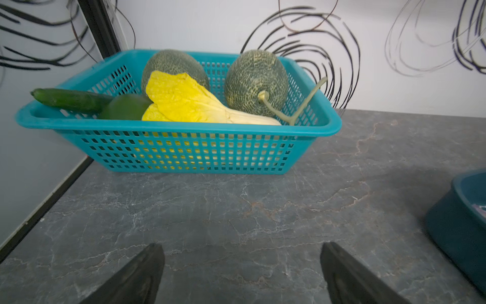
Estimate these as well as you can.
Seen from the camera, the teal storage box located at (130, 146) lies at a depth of 20 cm.
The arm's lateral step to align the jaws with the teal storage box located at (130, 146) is 13 cm left.
